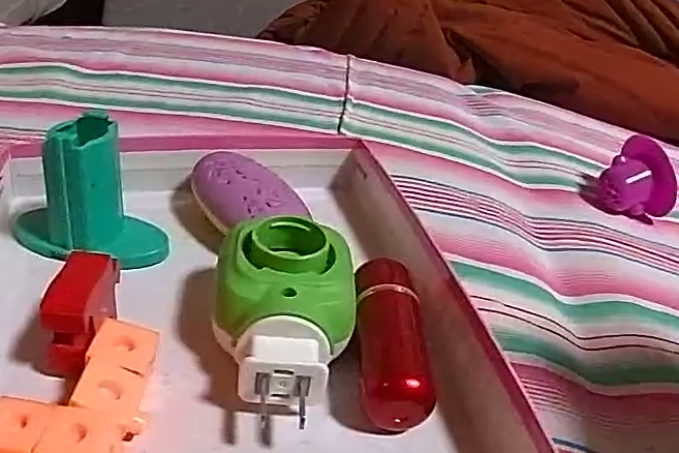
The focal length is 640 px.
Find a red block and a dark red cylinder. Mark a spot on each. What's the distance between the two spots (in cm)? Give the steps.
Red block: pixel (81, 296), depth ~ 20.6 cm
Dark red cylinder: pixel (397, 380), depth ~ 19.9 cm
Offset across the image ~ 10.7 cm
Depth offset = 20.6 - 19.9 = 0.7 cm
Straight-line distance = sqrt(offset across the image**2 + depth offset**2) = sqrt(10.7**2 + 0.7**2) = 10.7 cm
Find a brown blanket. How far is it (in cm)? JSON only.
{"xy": [609, 49], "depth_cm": 52.6}
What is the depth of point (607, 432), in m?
0.227
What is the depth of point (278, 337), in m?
0.204
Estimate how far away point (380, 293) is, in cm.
22.9
